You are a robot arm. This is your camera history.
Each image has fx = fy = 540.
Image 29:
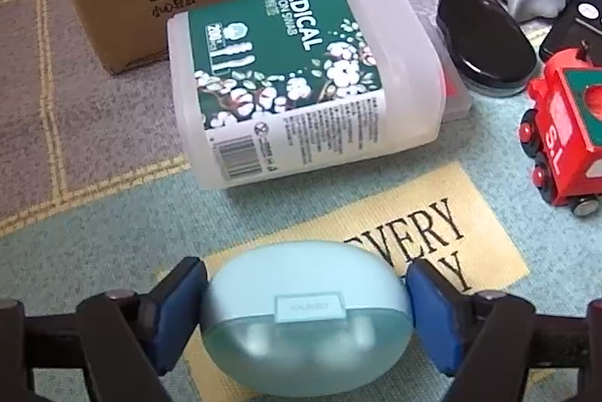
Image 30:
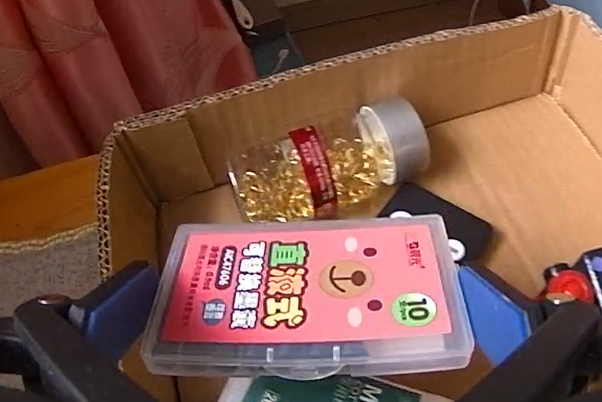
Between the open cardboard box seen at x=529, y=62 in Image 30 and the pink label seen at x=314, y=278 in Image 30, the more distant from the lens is the open cardboard box.
